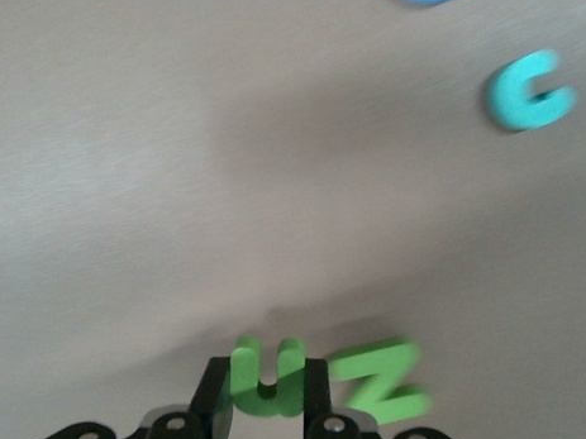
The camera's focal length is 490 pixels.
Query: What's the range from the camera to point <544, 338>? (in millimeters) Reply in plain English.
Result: The depth of point <544, 338> is 188 mm.
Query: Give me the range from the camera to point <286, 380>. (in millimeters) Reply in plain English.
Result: In this image, the depth of point <286, 380> is roughly 153 mm.
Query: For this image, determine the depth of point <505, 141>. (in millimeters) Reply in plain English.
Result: From the lens, point <505, 141> is about 176 mm away.
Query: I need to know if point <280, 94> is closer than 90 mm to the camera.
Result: no
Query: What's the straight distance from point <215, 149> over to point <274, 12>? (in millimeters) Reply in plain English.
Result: From point <215, 149> to point <274, 12> it is 52 mm.
